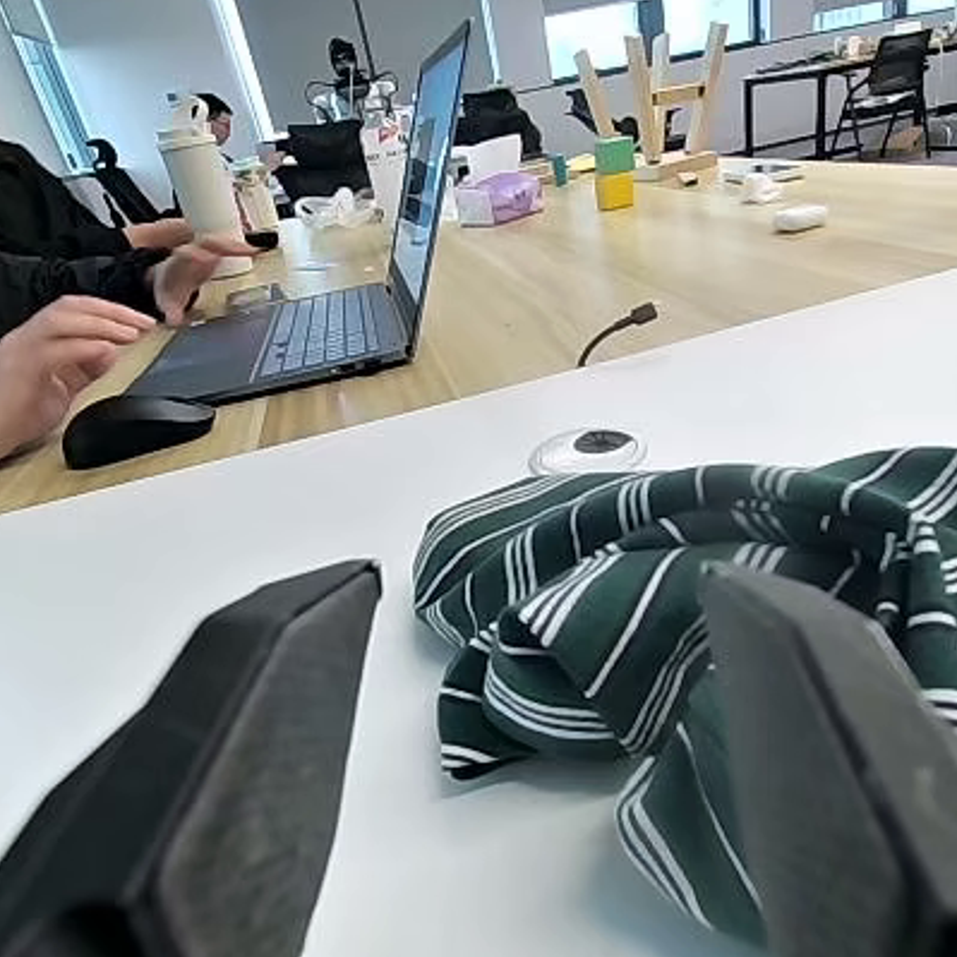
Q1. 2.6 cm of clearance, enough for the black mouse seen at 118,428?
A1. no

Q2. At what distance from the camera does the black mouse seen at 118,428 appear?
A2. approx. 48.3 cm

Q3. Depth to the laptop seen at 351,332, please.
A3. approx. 62.1 cm

